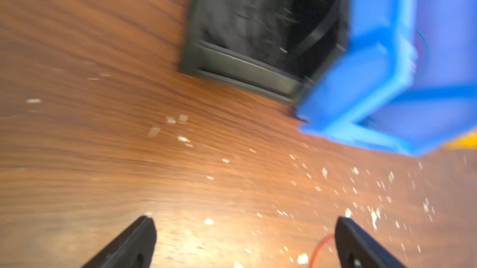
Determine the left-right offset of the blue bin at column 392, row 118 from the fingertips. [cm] right by 19.1 cm
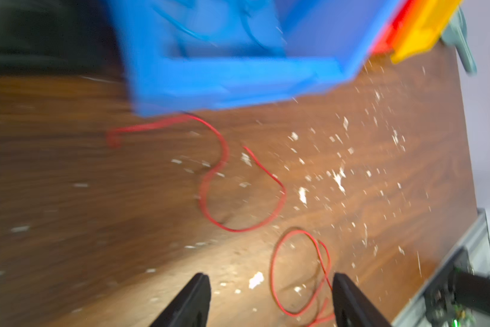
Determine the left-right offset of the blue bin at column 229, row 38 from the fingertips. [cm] left by 3.3 cm
